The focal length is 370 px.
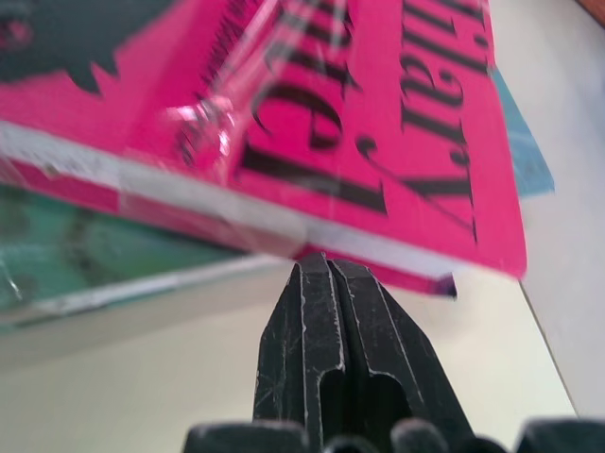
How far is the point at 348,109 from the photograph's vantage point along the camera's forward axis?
0.347 ft

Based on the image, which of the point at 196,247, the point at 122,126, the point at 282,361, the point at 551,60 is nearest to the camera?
the point at 282,361

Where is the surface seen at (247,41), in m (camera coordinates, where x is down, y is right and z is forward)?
(-0.052, -0.014, 0.104)

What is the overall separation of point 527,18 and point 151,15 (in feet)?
0.97

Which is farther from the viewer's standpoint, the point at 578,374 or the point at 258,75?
the point at 578,374

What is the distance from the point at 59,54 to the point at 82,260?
0.163 feet

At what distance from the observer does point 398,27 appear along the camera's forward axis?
0.14 metres

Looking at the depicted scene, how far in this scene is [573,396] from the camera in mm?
180

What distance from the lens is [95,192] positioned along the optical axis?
94 millimetres

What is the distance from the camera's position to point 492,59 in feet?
0.50

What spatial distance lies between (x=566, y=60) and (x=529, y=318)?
0.21 metres

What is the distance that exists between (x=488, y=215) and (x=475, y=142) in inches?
1.03

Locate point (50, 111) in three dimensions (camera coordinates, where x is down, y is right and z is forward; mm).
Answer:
(-25, -54, 81)

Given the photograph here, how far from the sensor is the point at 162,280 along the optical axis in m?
0.10

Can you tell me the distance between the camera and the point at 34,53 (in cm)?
8.0

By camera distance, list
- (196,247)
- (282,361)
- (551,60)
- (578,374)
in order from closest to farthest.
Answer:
1. (282,361)
2. (196,247)
3. (578,374)
4. (551,60)

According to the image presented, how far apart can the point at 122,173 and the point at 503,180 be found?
11.9cm

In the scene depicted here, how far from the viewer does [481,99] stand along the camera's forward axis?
14.1 centimetres

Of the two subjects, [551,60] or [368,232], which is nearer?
[368,232]

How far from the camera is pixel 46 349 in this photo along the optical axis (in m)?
0.11

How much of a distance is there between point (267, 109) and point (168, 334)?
79mm

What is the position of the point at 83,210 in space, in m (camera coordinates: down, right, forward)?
(-0.004, -0.058, 0.100)

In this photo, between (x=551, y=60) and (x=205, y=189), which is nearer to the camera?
(x=205, y=189)
